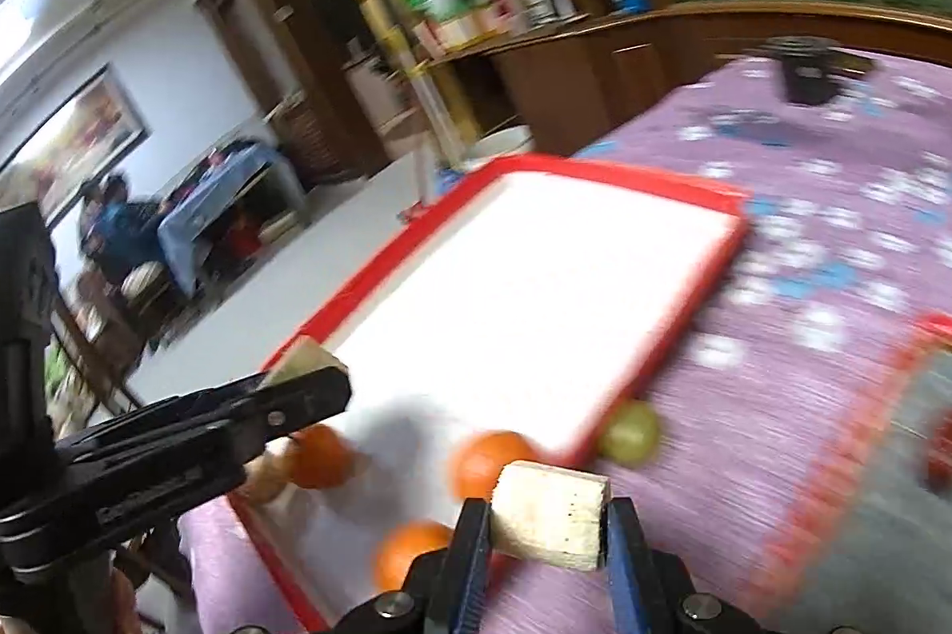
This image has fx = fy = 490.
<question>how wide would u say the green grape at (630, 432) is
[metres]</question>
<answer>0.022</answer>
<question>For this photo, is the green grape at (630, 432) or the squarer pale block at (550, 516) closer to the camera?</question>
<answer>squarer pale block</answer>
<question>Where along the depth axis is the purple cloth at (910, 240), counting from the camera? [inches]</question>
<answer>8.4</answer>
